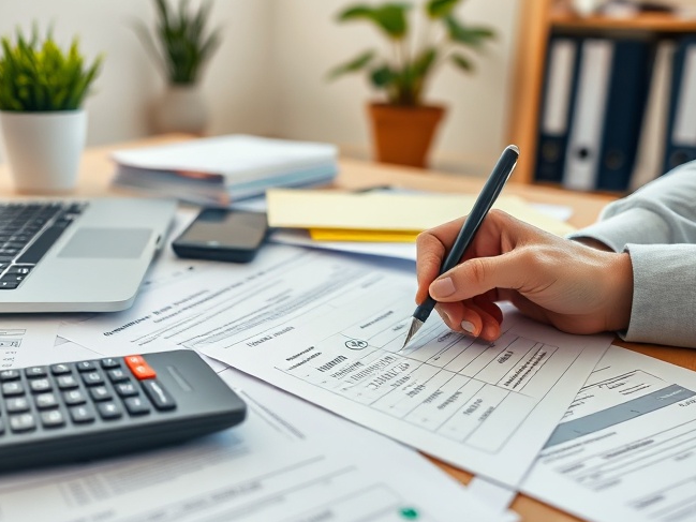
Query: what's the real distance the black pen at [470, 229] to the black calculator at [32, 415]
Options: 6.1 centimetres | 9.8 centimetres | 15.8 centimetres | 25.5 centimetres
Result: 25.5 centimetres
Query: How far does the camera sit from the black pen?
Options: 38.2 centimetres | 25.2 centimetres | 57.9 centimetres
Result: 57.9 centimetres
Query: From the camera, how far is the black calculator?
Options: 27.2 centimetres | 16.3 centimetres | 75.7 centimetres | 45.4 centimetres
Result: 45.4 centimetres
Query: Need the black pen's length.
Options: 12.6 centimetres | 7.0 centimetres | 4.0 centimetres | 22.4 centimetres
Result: 12.6 centimetres
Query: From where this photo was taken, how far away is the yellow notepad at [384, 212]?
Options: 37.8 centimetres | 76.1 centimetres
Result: 76.1 centimetres
